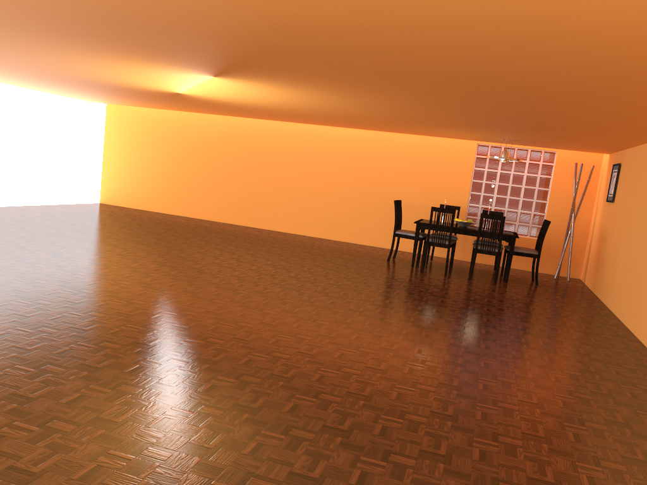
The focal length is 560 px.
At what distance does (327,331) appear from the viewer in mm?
3826

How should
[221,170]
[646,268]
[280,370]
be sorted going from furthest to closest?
[221,170], [646,268], [280,370]

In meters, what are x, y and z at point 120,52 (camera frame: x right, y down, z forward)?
(-1.40, -1.31, 3.87)

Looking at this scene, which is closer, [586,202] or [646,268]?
[646,268]

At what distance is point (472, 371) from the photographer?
3.37 m

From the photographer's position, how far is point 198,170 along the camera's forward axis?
938 cm

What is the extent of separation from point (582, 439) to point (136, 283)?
11.1 feet

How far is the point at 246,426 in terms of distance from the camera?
91.8 inches

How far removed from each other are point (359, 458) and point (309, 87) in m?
3.08

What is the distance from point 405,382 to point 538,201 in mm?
5668

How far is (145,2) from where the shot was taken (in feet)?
7.98

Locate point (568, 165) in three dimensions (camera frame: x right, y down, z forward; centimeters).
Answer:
(338, -106, 774)

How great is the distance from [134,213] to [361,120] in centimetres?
444

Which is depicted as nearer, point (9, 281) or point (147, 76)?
point (9, 281)

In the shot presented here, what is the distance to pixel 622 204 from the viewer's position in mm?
6077

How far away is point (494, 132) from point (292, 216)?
3.72 m

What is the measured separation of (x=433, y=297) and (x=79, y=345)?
11.1 ft

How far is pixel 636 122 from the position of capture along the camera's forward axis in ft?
13.7

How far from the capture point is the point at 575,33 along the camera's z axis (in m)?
2.12

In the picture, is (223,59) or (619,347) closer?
(223,59)

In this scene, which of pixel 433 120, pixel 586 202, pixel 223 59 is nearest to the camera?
pixel 223 59

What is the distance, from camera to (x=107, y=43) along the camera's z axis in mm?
3563

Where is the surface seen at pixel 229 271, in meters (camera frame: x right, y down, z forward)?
(-0.92, 0.28, 5.45)
